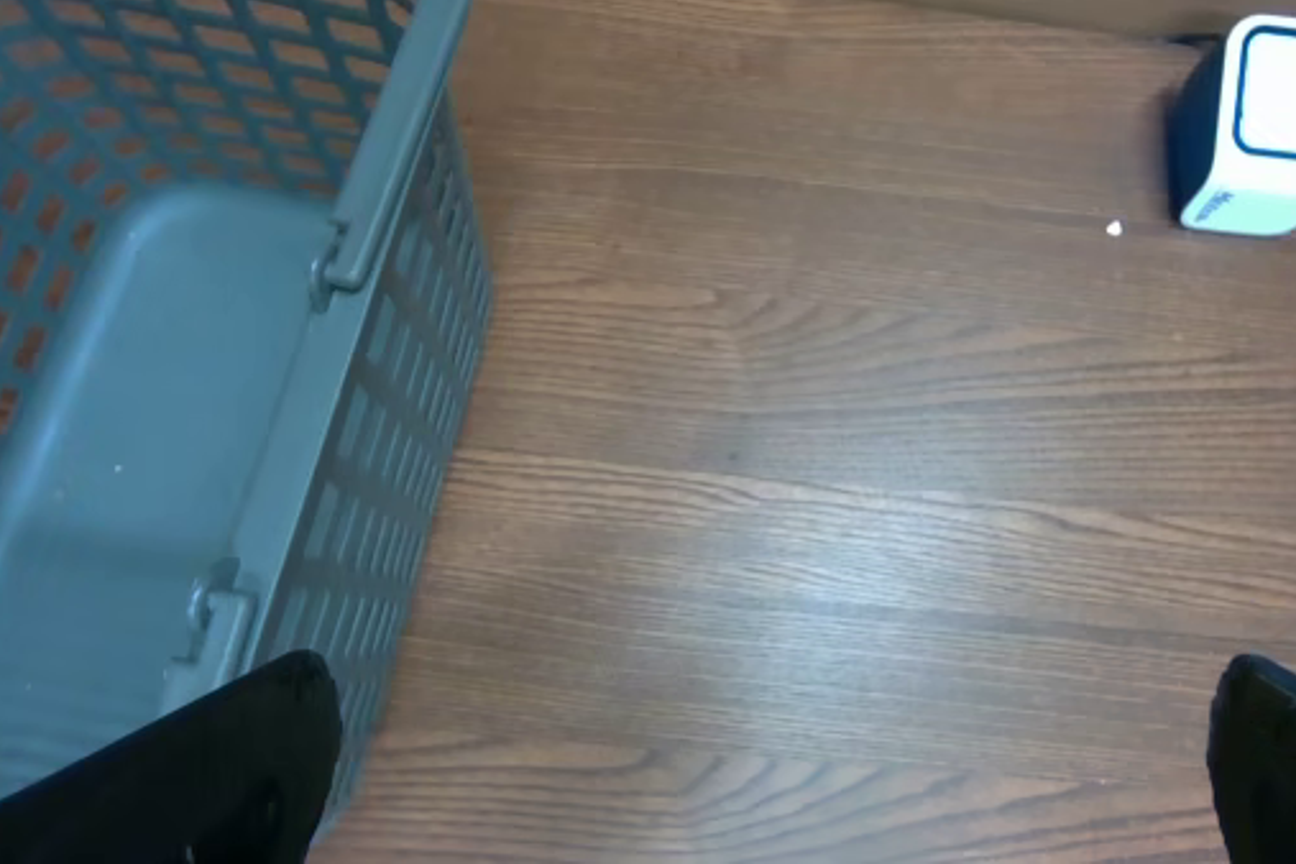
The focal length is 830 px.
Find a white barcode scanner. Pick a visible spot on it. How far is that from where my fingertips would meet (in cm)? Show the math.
Where the fingertips would meet: pixel (756, 700), depth ~ 9.5 cm
White barcode scanner: pixel (1261, 111), depth ~ 54.5 cm
Forward = object depth - fingertip depth = 54.5 - 9.5 = 45.0 cm
Right of the fingertips ~ 32.9 cm
Down from the fingertips ~ -22.9 cm
Total distance = sqrt(forward**2 + right**2 + down**2) = sqrt(45.0**2 + 32.9**2 + (-22.9)**2) = 60.3 cm
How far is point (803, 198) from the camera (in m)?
0.580
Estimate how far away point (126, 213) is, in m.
0.518
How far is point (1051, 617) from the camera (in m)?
0.512
